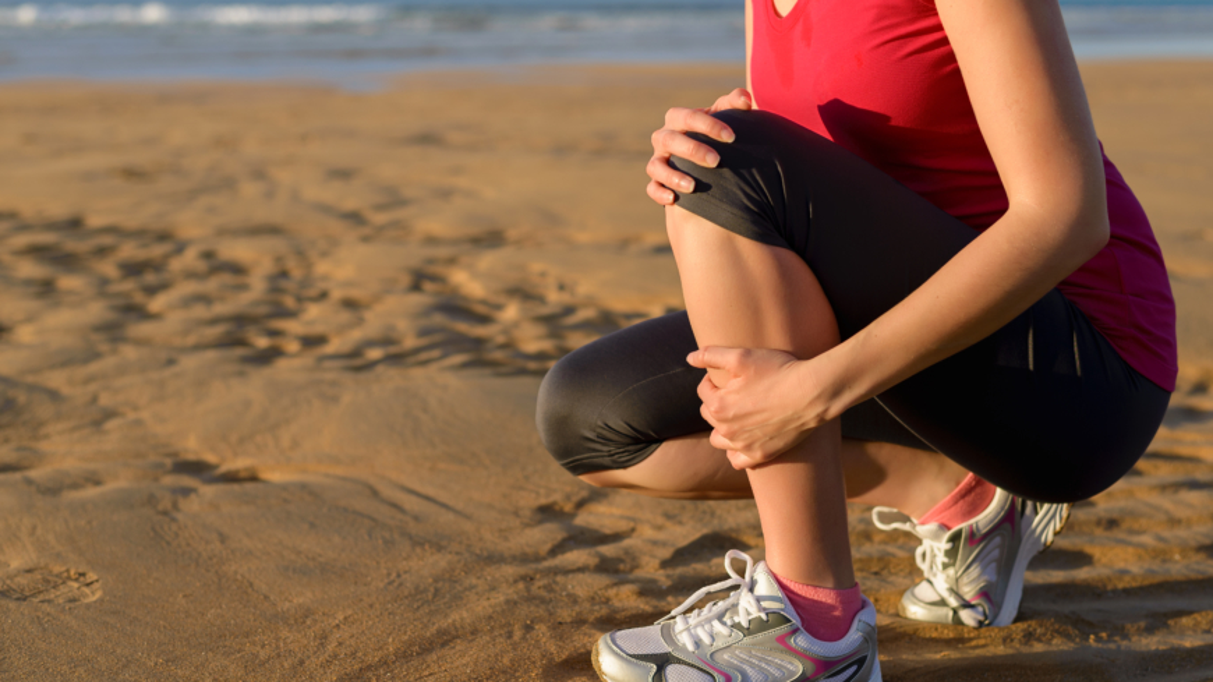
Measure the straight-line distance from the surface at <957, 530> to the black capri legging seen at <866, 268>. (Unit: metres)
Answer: 0.318 metres
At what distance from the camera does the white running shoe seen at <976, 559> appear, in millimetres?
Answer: 1249 millimetres
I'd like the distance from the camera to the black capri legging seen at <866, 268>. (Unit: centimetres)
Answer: 106.0 centimetres
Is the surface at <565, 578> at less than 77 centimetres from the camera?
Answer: no
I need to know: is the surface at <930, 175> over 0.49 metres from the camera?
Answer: yes
